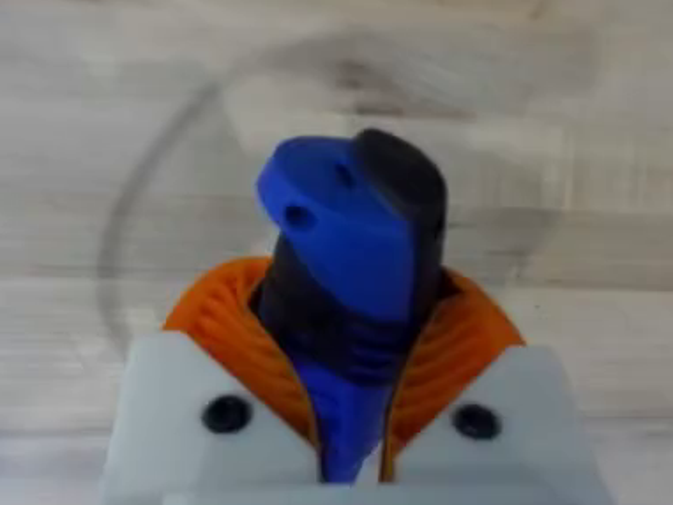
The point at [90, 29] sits 31.4 centimetres from the camera.
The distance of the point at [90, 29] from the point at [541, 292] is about 27.9 centimetres.
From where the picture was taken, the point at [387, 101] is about 34.0 centimetres away.
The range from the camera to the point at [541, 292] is 37.5 centimetres.
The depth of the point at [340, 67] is 33.3 centimetres.
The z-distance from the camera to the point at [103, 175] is 33.0 centimetres.
